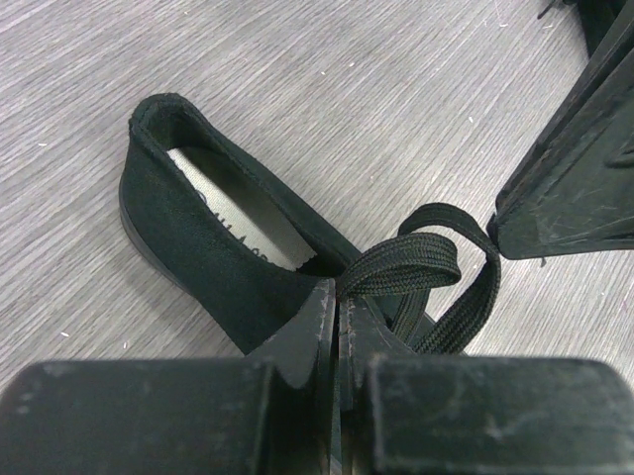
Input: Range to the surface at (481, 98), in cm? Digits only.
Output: 29.8
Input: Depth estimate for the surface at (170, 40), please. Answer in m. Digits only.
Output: 0.236
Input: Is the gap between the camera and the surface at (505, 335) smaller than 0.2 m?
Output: No.
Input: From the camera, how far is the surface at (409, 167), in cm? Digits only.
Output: 26.7
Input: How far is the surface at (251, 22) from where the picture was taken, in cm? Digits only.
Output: 25.4
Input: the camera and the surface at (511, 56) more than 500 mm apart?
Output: No.
